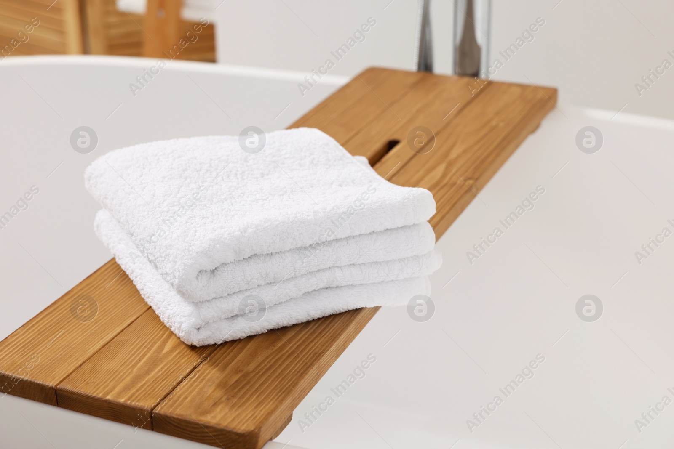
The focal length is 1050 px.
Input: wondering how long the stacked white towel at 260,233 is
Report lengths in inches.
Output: 12.7 inches.
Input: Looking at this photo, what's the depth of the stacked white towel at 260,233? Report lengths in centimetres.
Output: 94.5 centimetres.
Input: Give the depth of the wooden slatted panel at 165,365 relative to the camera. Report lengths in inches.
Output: 37.1 inches.
